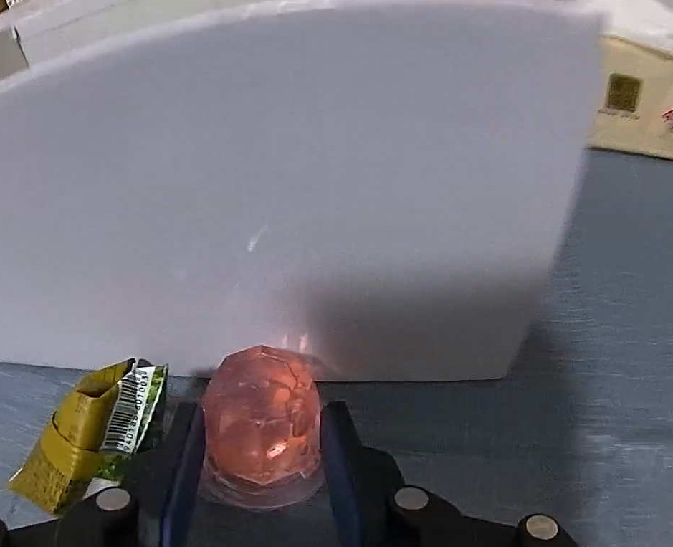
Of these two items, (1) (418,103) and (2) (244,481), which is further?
(2) (244,481)

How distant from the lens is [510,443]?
0.418ft

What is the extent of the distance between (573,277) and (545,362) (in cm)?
4.7

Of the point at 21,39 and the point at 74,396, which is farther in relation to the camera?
the point at 21,39

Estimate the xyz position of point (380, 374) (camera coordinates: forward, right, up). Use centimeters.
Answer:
(14.0, 1.5, -3.2)

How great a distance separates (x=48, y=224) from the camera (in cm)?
9.1

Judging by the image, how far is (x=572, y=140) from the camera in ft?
0.242

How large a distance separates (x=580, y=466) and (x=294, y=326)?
105 millimetres

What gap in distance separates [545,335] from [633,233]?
91mm

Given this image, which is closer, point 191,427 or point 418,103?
point 418,103

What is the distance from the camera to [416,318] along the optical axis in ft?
0.382

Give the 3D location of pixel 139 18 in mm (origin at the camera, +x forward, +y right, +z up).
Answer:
(227, -117, 166)

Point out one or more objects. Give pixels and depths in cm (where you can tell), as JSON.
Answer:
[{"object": "tissue pack", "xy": [646, 101]}, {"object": "white box", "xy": [209, 194], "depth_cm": 8.6}, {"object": "blue tablecloth", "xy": [625, 452]}, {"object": "yellow-green snack packet", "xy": [94, 438], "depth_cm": 10.2}]

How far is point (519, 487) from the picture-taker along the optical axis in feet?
0.385

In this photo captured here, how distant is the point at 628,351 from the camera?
0.144 m

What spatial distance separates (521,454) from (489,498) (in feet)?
0.060

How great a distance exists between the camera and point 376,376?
0.140 meters

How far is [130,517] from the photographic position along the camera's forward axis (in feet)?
0.216
